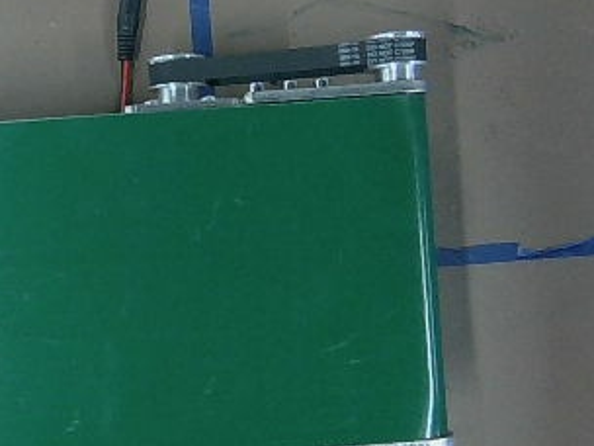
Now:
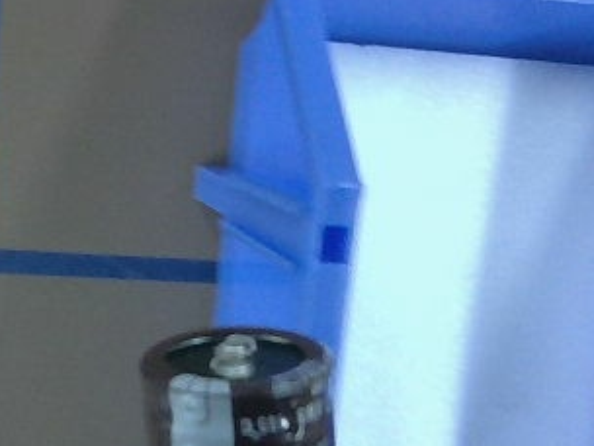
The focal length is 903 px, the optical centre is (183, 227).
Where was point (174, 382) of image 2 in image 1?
moved
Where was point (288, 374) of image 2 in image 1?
out of view
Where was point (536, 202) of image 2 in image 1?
out of view
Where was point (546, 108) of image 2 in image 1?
out of view
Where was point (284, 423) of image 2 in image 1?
out of view
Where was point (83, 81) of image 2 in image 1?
out of view
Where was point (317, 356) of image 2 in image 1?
out of view
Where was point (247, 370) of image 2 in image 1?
out of view
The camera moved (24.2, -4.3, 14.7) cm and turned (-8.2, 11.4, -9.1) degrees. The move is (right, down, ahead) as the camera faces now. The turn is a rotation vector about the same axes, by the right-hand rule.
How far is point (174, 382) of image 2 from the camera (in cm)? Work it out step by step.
Same point in image 1: it moved, so can't triangulate
Estimated depth: about 13.6 cm
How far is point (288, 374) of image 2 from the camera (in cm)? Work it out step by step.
Same point in image 1: out of view, so can't triangulate
Estimated depth: about 13.7 cm
